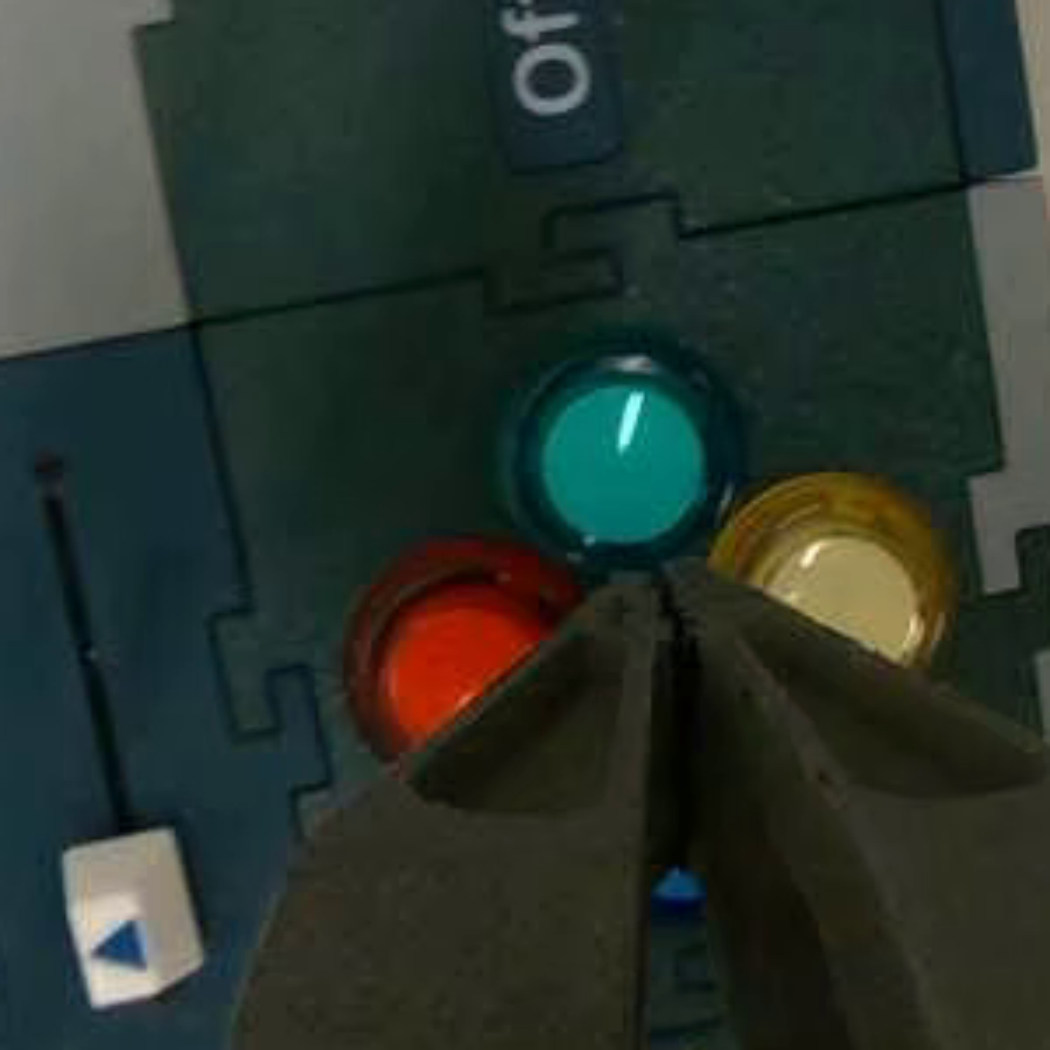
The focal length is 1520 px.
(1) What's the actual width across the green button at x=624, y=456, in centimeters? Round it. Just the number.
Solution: 2
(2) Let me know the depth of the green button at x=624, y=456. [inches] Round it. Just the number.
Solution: 7
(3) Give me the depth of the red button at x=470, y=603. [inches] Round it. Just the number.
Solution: 7
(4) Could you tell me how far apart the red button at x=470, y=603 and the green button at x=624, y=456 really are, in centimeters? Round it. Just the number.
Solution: 3
